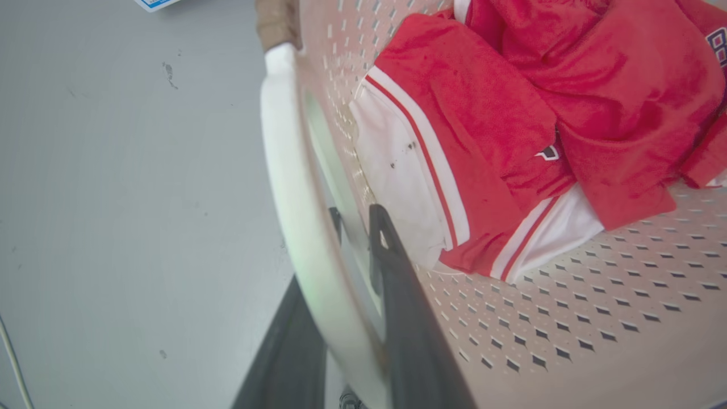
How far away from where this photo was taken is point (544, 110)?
0.575 feet

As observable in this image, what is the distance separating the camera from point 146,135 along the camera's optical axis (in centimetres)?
23.0

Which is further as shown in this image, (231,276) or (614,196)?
(231,276)

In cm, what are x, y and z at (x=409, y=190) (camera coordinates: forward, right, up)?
(21.4, 3.7, 0.4)

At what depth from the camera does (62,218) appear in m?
0.245

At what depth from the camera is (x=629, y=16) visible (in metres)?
0.148

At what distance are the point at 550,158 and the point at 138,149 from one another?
1.062 ft

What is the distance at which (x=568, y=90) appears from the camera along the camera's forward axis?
0.168 meters

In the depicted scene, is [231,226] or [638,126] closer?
[638,126]

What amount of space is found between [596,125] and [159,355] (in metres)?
0.382

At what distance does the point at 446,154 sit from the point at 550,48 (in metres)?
0.086

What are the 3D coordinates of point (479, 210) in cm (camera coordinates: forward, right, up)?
(19.5, 8.3, -1.1)

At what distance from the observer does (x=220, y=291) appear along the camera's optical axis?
242mm

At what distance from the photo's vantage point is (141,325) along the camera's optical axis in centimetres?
23.5

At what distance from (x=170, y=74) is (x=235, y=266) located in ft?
0.575

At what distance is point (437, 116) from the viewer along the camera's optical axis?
0.662ft

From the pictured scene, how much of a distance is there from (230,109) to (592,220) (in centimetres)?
30.0

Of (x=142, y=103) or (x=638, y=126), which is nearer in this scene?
(x=638, y=126)

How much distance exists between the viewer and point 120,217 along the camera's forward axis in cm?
23.1

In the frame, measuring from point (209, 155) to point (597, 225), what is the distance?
305 millimetres

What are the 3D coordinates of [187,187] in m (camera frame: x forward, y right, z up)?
(0.229, -0.145, 0.007)
